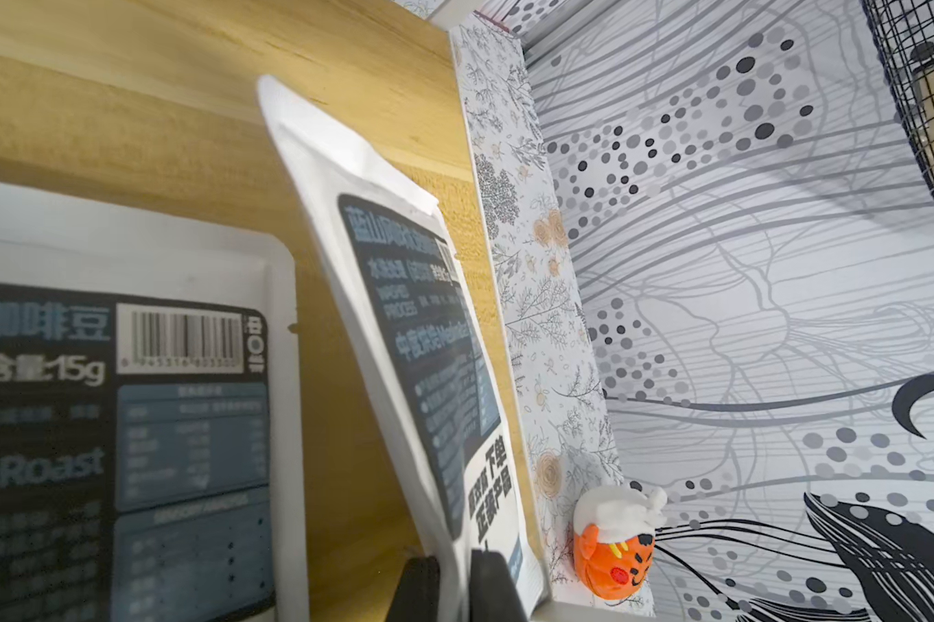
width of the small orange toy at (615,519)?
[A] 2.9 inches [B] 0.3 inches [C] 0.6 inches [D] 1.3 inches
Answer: [A] 2.9 inches
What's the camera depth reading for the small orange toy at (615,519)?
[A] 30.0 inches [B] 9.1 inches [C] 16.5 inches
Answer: [C] 16.5 inches
